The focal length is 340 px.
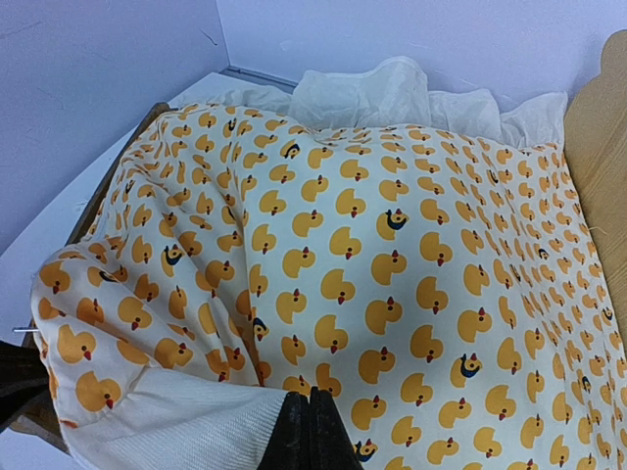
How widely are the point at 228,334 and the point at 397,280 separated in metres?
0.082

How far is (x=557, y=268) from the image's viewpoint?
20.8cm

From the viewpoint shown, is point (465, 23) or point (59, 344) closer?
point (59, 344)

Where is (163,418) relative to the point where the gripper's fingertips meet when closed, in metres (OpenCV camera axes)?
(-0.047, 0.007, -0.004)

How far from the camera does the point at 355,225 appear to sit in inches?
6.49

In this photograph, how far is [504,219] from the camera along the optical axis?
20.5 cm

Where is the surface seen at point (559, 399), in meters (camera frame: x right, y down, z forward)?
(0.124, 0.081, 0.119)

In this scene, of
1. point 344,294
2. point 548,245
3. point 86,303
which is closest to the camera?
point 86,303

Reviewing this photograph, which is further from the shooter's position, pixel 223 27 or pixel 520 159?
pixel 223 27

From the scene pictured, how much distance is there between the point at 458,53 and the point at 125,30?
1.667 feet

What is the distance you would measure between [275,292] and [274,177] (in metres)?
0.070

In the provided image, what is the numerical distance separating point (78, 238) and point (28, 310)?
0.203m

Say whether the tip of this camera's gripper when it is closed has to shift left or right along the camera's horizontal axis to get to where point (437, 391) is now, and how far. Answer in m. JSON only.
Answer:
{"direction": "right", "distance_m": 0.059}

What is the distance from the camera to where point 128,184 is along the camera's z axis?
0.207m

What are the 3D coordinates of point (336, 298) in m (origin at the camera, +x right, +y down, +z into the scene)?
(0.013, 0.028, 0.151)

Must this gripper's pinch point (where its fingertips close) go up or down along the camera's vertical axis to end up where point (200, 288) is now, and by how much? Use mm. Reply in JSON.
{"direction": "up", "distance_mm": 26}

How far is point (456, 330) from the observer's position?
13.8cm

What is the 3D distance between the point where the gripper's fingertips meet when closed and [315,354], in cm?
5.3

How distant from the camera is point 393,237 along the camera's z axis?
15.6 cm

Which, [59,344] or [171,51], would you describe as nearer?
[59,344]

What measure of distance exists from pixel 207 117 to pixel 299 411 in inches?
9.39

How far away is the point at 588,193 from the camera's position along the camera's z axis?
250 millimetres

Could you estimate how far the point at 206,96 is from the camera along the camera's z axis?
1.822 feet

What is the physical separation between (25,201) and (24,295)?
0.546ft

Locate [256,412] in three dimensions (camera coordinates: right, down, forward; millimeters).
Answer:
(-15, 51, 88)

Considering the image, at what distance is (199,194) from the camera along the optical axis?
214mm

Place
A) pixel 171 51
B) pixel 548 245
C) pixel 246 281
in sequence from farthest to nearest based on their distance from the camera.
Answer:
pixel 171 51, pixel 548 245, pixel 246 281
